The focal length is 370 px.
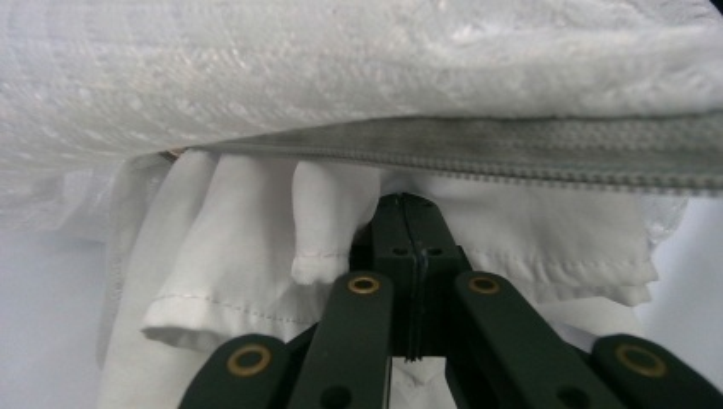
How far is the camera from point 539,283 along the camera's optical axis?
3.72 inches

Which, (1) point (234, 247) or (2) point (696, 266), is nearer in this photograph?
(1) point (234, 247)

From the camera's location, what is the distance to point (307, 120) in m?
0.068

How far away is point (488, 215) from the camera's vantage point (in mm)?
98

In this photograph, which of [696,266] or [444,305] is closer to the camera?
[444,305]

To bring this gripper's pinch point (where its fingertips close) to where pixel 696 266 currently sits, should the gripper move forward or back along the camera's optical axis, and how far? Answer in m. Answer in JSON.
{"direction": "forward", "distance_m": 0.042}

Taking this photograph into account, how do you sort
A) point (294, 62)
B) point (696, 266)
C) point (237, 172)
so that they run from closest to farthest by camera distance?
point (294, 62)
point (237, 172)
point (696, 266)

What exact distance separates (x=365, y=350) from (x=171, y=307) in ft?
0.148

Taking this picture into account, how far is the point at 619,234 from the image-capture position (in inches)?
3.50

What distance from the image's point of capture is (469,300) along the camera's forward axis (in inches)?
2.49

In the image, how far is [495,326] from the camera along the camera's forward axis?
57 mm

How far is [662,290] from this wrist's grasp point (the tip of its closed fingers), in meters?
0.122

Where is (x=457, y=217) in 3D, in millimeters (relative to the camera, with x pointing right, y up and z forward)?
(26, -3, 101)

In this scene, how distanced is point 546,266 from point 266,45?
8.3 cm

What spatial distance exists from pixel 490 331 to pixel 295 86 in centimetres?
5.1

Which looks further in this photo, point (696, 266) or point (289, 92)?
point (696, 266)

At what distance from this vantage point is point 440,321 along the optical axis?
7.6cm

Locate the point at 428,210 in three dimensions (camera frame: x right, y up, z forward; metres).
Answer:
(0.017, -0.001, 0.096)

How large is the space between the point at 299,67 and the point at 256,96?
10mm

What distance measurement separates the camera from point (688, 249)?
16.0 centimetres

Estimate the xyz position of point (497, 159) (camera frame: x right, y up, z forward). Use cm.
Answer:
(2.2, 0.8, 6.1)

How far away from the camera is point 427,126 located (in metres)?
0.065

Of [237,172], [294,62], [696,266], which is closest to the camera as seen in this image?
[294,62]

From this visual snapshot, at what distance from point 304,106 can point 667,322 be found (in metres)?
0.163

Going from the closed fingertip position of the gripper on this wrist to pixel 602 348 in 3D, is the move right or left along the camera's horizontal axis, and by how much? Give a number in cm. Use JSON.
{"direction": "right", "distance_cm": 2.7}

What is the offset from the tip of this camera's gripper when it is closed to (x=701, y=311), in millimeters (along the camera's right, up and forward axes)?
(125, -35, 32)
